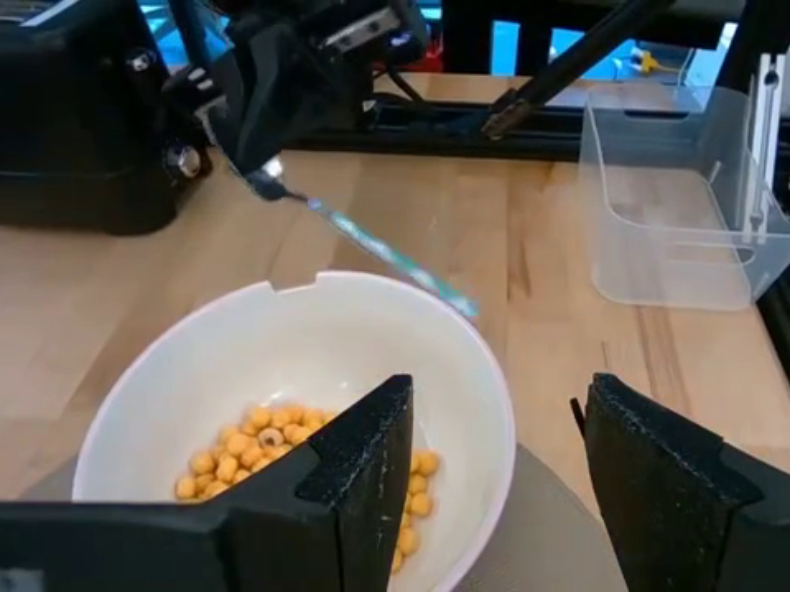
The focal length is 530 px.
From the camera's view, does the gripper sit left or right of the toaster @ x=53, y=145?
right
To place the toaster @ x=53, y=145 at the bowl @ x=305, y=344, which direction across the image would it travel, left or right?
right
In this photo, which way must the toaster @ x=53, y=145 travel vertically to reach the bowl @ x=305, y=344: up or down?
down
